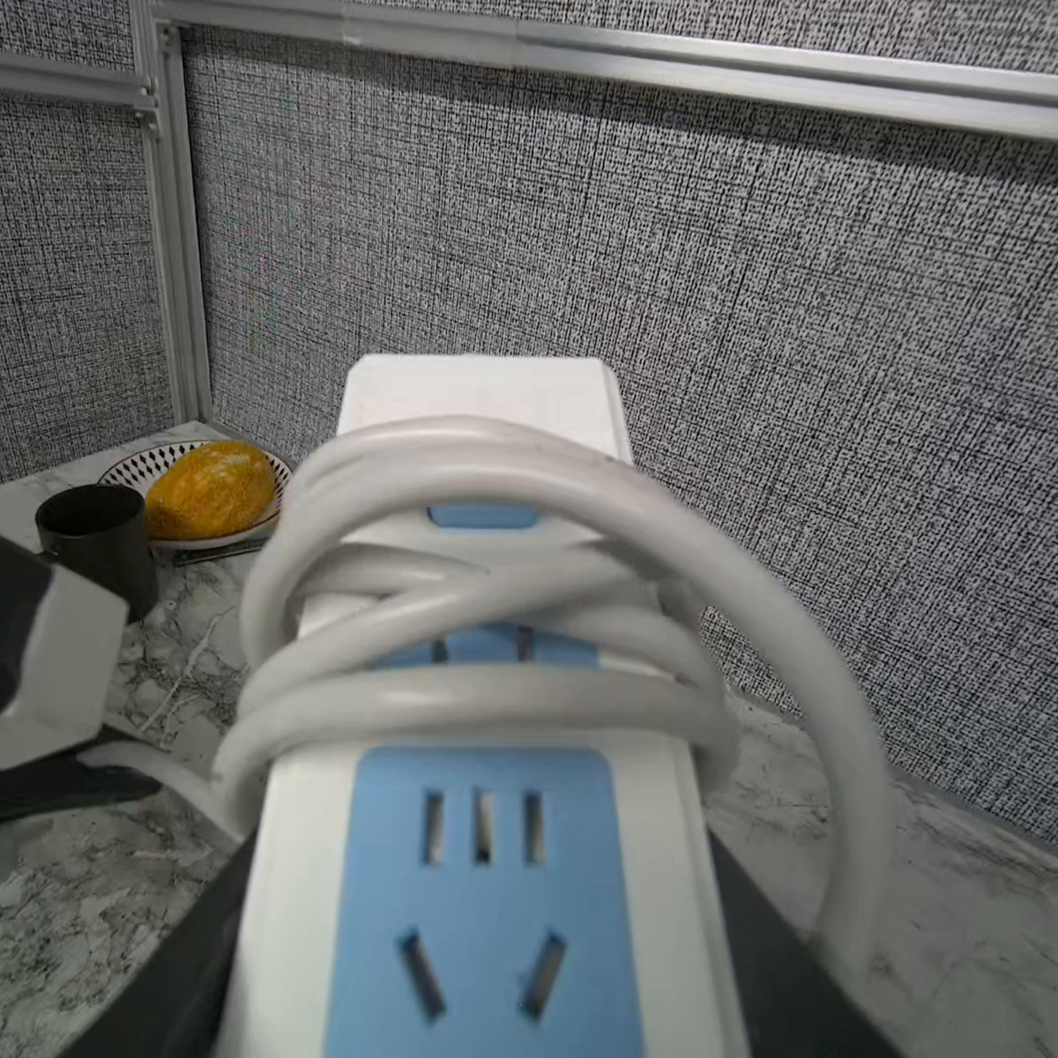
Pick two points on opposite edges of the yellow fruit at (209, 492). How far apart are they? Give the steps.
Actual size ≈ 9.5 cm
Opposite edges: (202, 447), (216, 536)
Apparent size = √((216 − 202)² + (536 − 447)²) = 90 px
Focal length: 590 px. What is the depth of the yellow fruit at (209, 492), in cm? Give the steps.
Distance from the camera = focal length × actual size / apparent size = 590 × 9.5 / 90 = 62.3 cm
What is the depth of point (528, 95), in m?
0.527
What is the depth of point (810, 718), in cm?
7.1
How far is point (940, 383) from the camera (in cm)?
41.7
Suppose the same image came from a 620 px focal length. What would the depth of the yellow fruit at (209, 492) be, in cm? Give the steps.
Distance from the camera = focal length × actual size / apparent size = 620 × 9.5 / 90 = 65.4 cm
